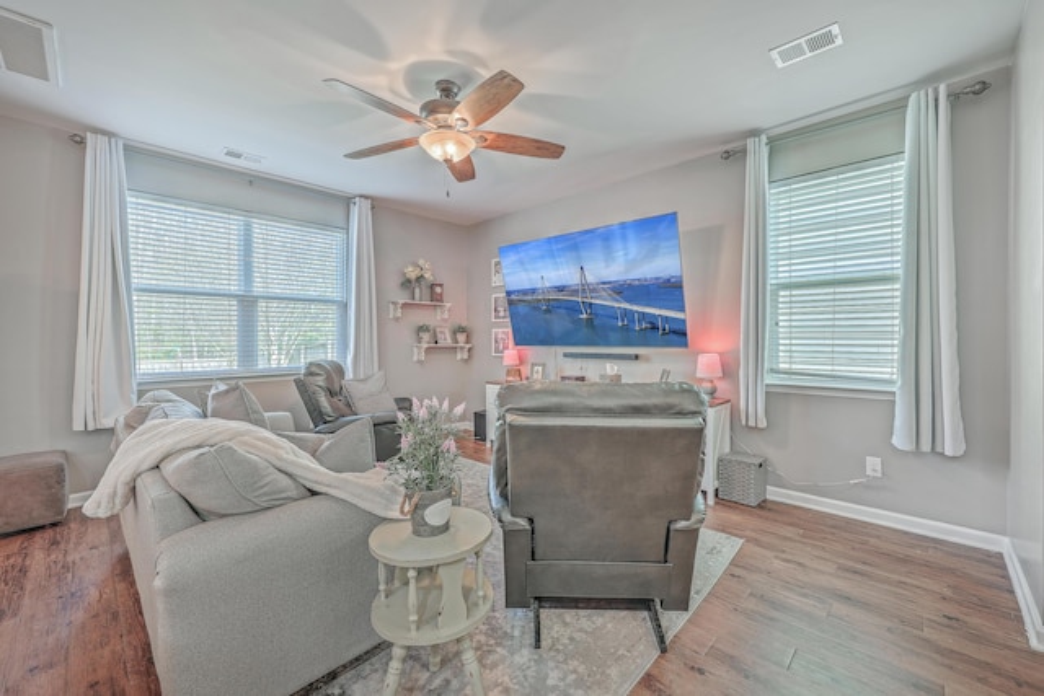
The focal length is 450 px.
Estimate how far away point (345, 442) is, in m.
1.75
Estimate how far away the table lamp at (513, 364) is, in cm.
504.7
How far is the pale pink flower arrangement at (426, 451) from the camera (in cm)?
146.6
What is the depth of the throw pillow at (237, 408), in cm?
255.1
